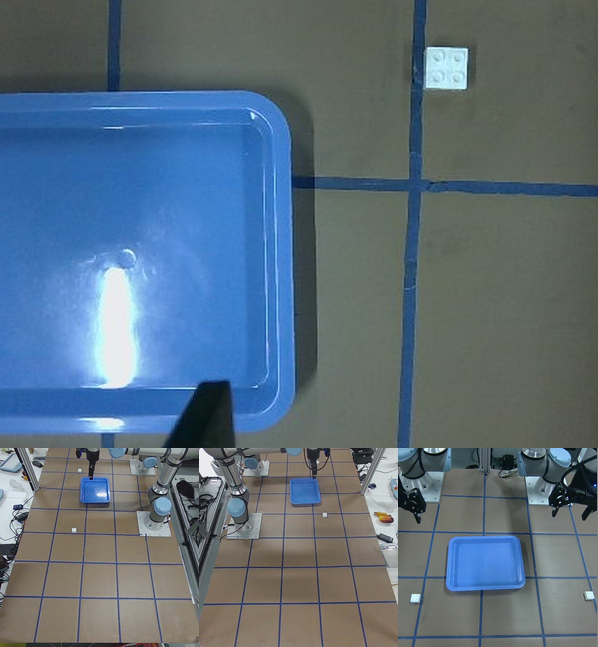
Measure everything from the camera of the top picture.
<question>Would the gripper still be short of the tray @ 105,252 after advancing 0.1 m in the direction it points? (yes/no)</question>
<answer>yes</answer>
<question>From the wrist camera, does the tray @ 105,252 show up left or right of the gripper?</question>
<answer>left</answer>
